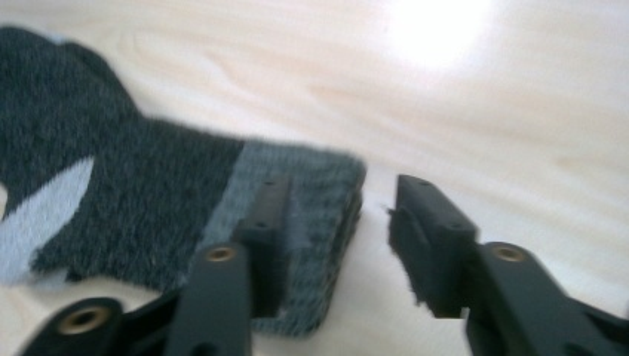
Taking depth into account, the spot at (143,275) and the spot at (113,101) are 4.6 inches apart.
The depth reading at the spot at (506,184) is 6.3 inches.
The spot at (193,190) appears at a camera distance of 6.7 inches.
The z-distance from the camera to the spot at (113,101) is 8.0 inches.
